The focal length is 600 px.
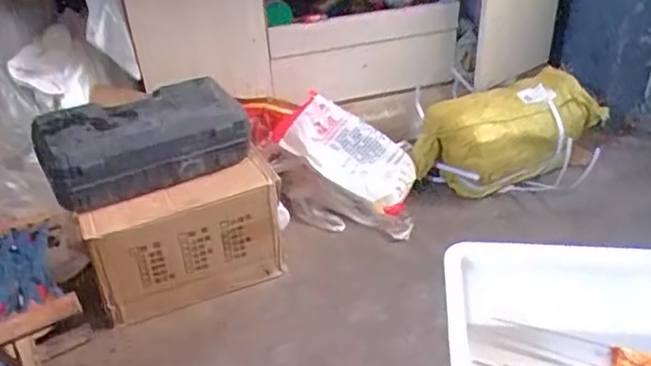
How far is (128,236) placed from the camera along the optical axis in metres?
0.952

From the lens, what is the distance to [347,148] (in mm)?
1309

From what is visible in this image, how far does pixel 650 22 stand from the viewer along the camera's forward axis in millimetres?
1454

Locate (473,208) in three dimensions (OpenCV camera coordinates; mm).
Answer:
(357, 62, 1435)

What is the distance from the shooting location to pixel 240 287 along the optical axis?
3.630 feet

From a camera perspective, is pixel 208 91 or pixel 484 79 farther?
pixel 484 79

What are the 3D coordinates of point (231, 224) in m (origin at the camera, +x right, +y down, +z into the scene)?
(-0.162, 0.071, 1.021)

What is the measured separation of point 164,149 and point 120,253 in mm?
182

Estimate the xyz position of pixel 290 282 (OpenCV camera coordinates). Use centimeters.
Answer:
(-6.7, 19.1, 114.6)

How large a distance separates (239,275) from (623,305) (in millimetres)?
645

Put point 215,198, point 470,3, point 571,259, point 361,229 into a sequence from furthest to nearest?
point 470,3
point 361,229
point 215,198
point 571,259

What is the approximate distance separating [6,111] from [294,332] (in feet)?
2.159

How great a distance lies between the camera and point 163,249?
98.3 cm

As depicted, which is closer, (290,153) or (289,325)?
(289,325)

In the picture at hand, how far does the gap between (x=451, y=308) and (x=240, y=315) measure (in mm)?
524

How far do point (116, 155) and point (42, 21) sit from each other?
283mm

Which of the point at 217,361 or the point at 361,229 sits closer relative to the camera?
the point at 217,361

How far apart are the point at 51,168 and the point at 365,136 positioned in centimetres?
65.6

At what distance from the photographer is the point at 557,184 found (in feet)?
4.455

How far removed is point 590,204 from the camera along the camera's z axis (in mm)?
1384

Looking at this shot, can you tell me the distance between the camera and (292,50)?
1229 millimetres

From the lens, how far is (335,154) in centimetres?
131.2

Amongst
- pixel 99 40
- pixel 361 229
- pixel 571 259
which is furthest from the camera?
pixel 361 229
